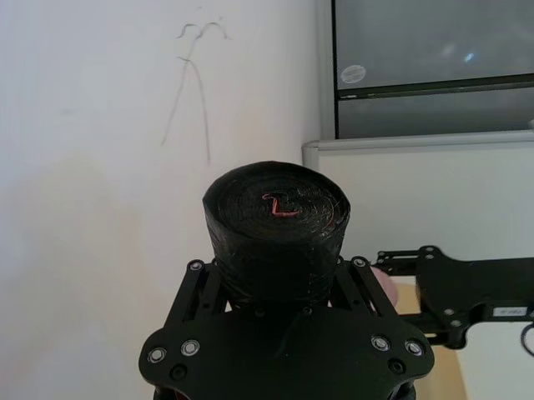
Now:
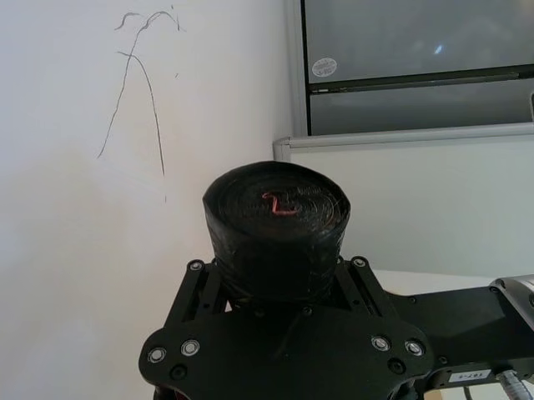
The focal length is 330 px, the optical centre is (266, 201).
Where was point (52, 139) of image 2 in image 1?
[129, 129]
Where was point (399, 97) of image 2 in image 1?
[427, 104]
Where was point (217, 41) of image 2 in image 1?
[256, 48]
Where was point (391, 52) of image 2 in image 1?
[420, 59]
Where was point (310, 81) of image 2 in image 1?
[339, 87]
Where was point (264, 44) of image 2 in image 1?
[296, 51]
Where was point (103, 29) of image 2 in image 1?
[168, 38]
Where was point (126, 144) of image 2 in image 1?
[181, 137]
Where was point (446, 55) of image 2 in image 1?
[476, 62]
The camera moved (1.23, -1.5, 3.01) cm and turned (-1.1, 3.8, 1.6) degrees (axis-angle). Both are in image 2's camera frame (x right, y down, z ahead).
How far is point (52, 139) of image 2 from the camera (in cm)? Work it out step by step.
In image 1: (129, 129)
Lens distortion: small
Without the rotation = (129, 129) rotated by (1.1, -3.8, -1.6) degrees = (100, 124)
Parallax in x = 100 − 52 = 48 px
Pixels from centre = 100 − 266 = -166 px
Depth = (focal length × move right − pixels from centre × move ahead) ÷ parallax = (330 × 1.23 − (-166) × 3.01) ÷ 48 = (405.9 − (-499.66)) ÷ 48 = 905.56 ÷ 48 = 18.9 cm
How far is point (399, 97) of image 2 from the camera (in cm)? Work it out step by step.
In image 1: (427, 104)
Lens distortion: small
Without the rotation = (427, 104) rotated by (1.1, -3.8, -1.6) degrees = (399, 96)
Parallax in y = 96 − 97 = -1 px, too small to triangulate
Depth by eye ≈ 115.3 cm
